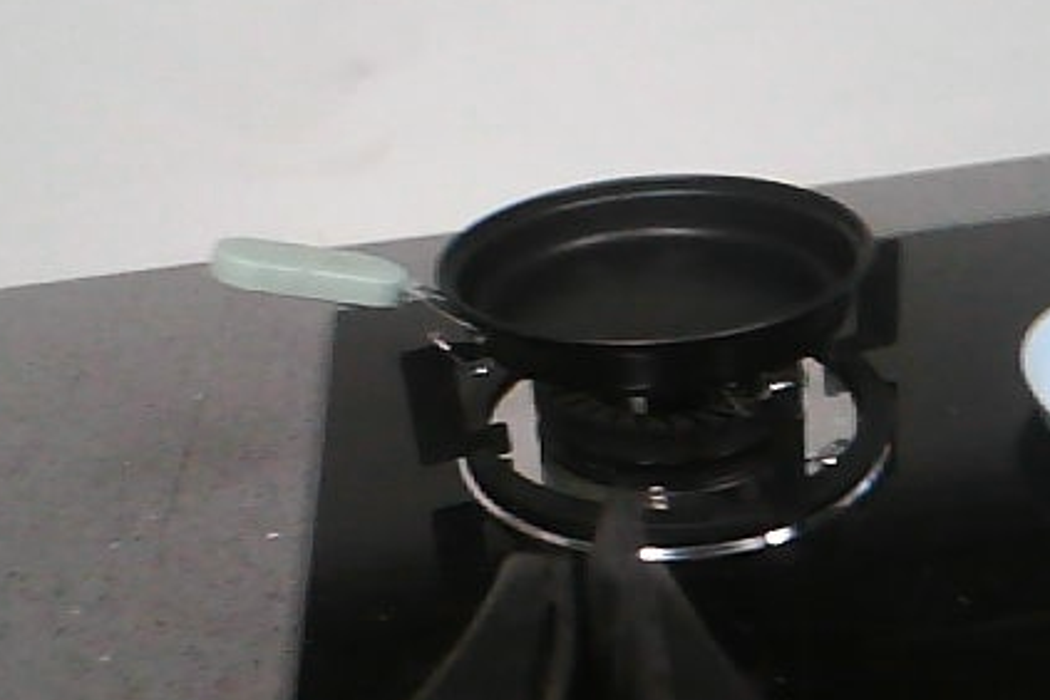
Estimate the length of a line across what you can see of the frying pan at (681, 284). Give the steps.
Physical size: about 20.7 cm
Edges: (239, 286), (857, 286)
Size in pixels = 857 - 239 = 618 px
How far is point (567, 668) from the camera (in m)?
0.103
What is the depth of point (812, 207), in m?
0.493
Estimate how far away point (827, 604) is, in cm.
40.5
